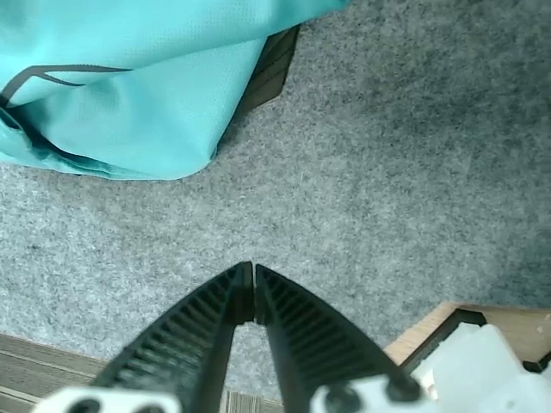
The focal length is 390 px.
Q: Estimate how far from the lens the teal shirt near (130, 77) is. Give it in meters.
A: 0.177
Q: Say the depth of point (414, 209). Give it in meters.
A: 0.202
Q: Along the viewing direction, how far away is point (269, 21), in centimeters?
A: 14.8
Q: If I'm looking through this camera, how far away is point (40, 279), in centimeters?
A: 27.1
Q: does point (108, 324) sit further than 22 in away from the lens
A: no
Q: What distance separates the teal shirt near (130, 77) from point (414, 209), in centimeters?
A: 15.2
